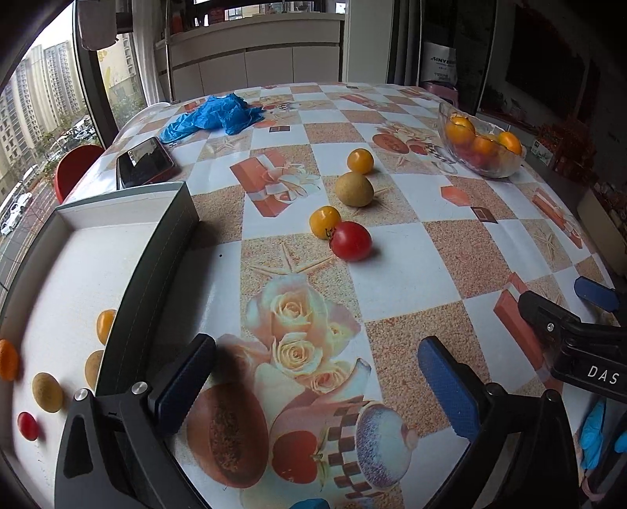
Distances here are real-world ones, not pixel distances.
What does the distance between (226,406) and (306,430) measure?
3.8 centimetres

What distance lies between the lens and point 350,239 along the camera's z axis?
131 mm

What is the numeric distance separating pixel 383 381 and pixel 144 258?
0.437 ft

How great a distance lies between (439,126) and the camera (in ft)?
0.739

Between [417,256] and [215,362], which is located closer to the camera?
[215,362]

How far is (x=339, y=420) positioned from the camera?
92 millimetres

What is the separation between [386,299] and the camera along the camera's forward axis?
129 millimetres

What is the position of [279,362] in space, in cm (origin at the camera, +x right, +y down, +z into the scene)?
(-1.7, 4.5, 10.8)

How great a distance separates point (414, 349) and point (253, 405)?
0.271 feet

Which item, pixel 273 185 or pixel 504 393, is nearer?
pixel 504 393

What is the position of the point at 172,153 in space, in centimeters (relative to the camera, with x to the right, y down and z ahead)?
(-18.6, -14.8, 24.6)

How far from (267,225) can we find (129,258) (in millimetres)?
111

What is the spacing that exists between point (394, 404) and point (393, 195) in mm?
152

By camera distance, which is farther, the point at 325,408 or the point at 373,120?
the point at 373,120

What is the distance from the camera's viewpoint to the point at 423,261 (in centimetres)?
14.3

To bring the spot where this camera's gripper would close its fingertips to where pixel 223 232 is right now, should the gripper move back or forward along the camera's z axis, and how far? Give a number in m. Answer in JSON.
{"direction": "forward", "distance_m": 0.027}

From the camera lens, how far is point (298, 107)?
1.048 feet

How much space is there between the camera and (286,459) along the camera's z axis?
3.18 inches

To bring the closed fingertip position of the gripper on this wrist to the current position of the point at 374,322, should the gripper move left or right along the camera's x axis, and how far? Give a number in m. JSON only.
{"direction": "right", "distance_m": 0.030}

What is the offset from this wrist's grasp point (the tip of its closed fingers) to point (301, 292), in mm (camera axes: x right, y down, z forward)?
(-8, -21, 0)

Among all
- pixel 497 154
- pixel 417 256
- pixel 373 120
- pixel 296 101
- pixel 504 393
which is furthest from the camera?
pixel 296 101

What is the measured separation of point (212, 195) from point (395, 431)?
20.8 centimetres

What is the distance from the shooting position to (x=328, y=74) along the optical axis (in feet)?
3.814

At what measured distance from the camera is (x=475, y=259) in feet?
0.476

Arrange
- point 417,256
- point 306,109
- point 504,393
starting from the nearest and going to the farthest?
point 504,393 → point 417,256 → point 306,109

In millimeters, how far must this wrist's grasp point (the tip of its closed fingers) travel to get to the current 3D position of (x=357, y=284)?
34

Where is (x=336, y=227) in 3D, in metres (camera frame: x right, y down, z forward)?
(0.012, -0.023, 0.135)
